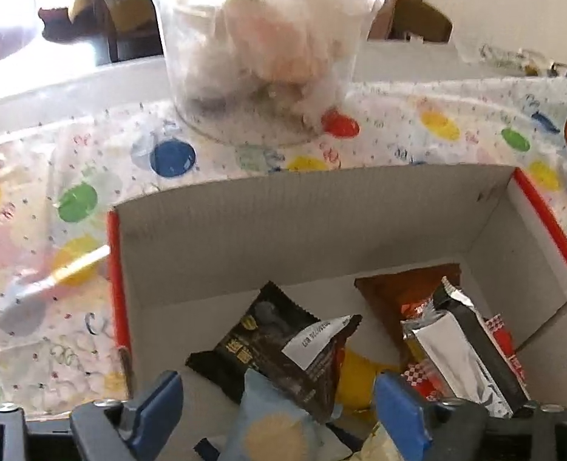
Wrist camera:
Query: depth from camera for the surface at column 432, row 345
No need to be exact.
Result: The surface at column 432, row 345 sits about 24 centimeters away.
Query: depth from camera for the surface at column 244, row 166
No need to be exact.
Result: The surface at column 244, row 166 sits about 42 centimeters away.
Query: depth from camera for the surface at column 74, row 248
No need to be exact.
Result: The surface at column 74, row 248 sits about 34 centimeters away.
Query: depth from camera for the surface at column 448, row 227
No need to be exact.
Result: The surface at column 448, row 227 sits about 34 centimeters away.
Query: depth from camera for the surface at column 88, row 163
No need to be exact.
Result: The surface at column 88, row 163 sits about 40 centimeters away.
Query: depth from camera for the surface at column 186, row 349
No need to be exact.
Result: The surface at column 186, row 349 sits about 30 centimeters away.
